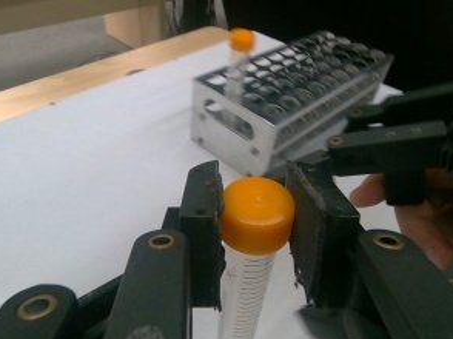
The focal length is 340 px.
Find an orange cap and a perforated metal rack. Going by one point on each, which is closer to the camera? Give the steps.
Orange cap: pixel (258, 211), depth ≈ 8.8 cm
Perforated metal rack: pixel (318, 76), depth ≈ 34.8 cm
Depths: 8.8 < 34.8
Answer: orange cap
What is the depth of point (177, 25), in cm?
186.8
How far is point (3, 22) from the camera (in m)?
1.283
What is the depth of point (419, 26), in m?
0.915
